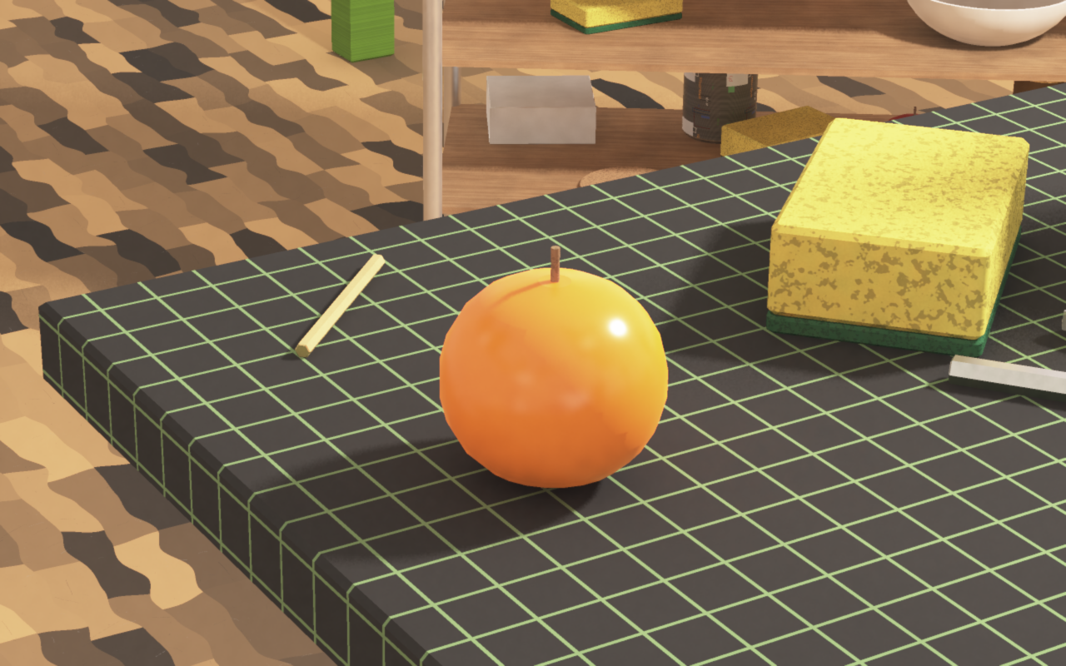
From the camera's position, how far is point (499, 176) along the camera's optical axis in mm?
2623

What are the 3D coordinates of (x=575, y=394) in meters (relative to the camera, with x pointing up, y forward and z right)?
(-0.017, 0.738, 0.011)

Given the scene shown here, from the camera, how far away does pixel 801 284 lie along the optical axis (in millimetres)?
862

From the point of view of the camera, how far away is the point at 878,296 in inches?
33.70

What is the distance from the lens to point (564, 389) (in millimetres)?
738

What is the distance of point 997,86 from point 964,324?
299.2 centimetres

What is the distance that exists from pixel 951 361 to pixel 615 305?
0.446ft

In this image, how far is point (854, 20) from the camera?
2.611 metres

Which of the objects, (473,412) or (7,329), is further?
(7,329)

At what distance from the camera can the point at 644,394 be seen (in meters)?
0.750

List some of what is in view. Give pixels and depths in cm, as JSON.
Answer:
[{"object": "sponge", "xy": [899, 237], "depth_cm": 84.9}]

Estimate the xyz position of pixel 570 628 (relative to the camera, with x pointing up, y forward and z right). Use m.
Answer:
(-0.076, 0.703, 0.010)

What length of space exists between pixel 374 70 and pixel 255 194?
491mm

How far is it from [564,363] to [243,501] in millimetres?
104

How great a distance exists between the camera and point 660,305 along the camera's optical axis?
2.921ft

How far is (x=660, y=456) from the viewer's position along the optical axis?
792mm

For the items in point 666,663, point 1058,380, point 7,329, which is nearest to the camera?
point 666,663
